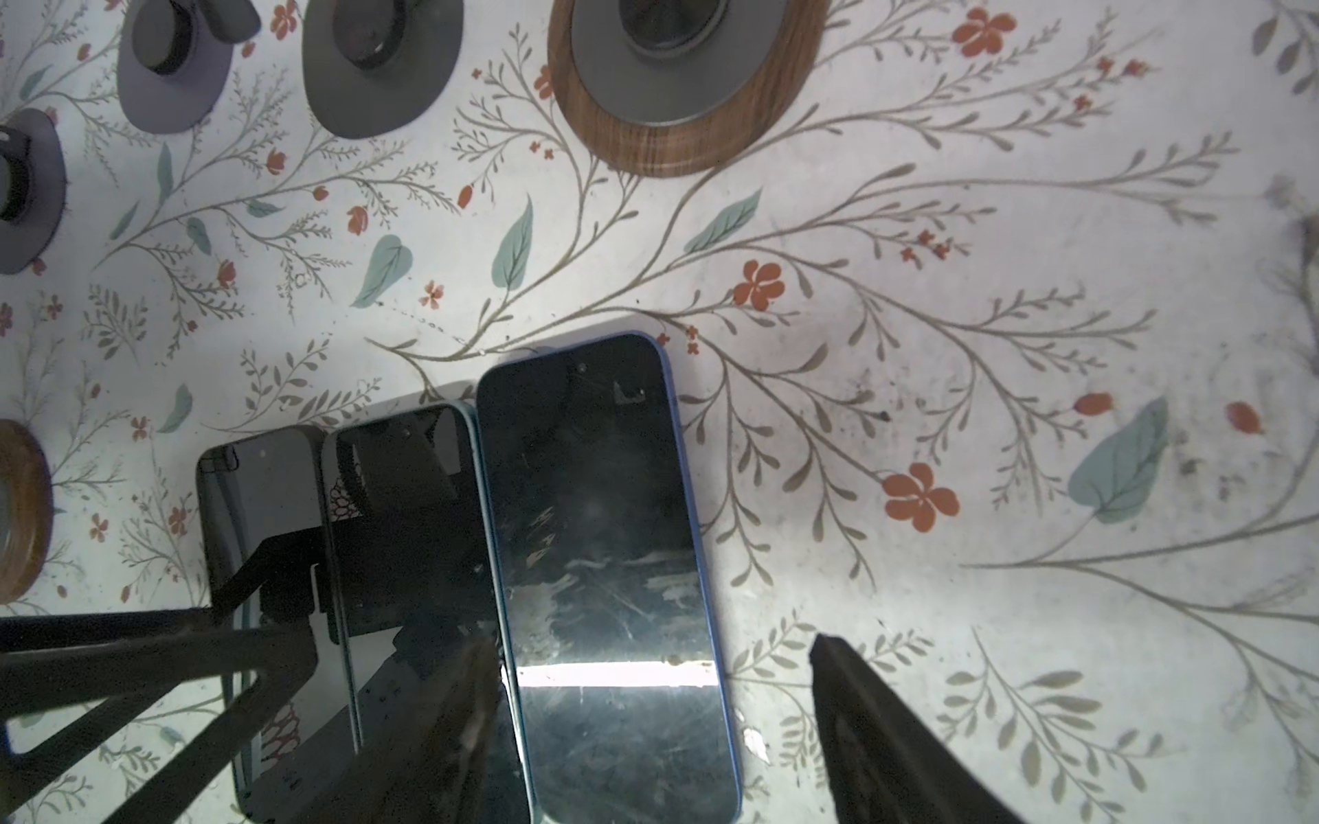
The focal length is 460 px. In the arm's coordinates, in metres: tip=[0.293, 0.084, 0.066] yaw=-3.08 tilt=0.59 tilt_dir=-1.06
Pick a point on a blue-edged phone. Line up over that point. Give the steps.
Blue-edged phone: pixel (611, 650)
Going straight down, the gripper lands at: (701, 589)
Error right in the image ≈ -0.030 m
Error up in the image ≈ -0.021 m
Image right, in the arm's axes = (cos(yaw), sin(yaw)) = (cos(-3.08), sin(-3.08)) = (-0.998, -0.062)
Image up, in the arm's axes = (-sin(yaw), cos(yaw)) = (0.062, -0.998)
Move = error right × image right + error up × image up = -0.030 × (-0.998, -0.062) + (-0.021) × (0.062, -0.998) = (0.029, 0.023) m
Goal = tip + move = (0.293, 0.084) + (0.029, 0.023) = (0.322, 0.107) m
Length of the move = √(0.029² + 0.023²) = 0.037 m
Lined up before moving (within 0.02 m)? 0.037 ≥ 0.02, so no
